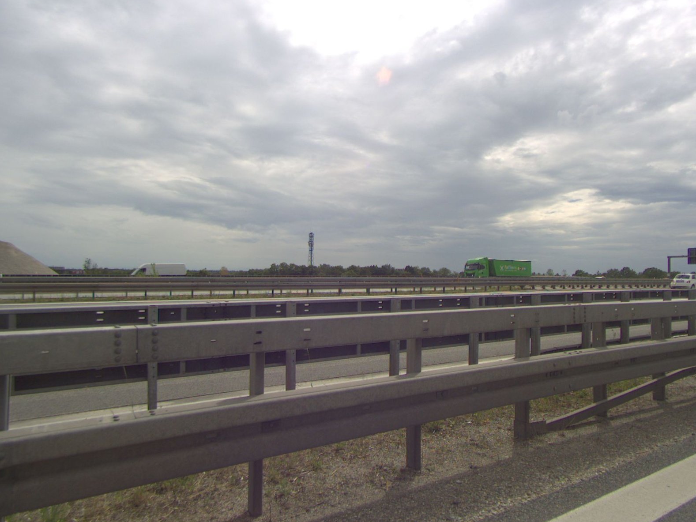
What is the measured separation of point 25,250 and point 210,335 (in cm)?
7756

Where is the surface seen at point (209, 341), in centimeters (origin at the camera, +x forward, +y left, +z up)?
(819, 264, -148)

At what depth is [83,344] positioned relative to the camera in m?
7.76

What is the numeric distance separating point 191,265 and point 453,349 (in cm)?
4167

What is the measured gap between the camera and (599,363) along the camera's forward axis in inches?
167

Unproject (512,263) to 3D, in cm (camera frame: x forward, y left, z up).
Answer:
(6909, -2574, -41)

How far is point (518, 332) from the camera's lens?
162 inches

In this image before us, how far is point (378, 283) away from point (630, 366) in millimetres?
20887

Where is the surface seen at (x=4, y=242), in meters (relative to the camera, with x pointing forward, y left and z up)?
(66.81, 54.03, 2.76)

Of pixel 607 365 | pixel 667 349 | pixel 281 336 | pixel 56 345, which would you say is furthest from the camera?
pixel 281 336

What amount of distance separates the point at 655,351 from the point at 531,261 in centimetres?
7214

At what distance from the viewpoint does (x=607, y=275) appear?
39648mm

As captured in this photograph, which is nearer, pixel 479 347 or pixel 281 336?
pixel 479 347

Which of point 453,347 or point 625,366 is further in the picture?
point 453,347

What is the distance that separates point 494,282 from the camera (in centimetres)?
3134

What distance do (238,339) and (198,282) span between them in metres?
12.0

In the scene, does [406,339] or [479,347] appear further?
[479,347]

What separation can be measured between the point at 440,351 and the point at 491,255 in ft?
205

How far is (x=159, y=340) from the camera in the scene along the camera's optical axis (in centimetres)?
804

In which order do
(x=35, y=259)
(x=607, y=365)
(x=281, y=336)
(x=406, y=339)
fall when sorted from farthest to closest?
(x=35, y=259) > (x=281, y=336) > (x=607, y=365) > (x=406, y=339)

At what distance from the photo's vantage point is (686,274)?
131ft

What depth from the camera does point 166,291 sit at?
21056 mm

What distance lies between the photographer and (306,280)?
22.7 metres
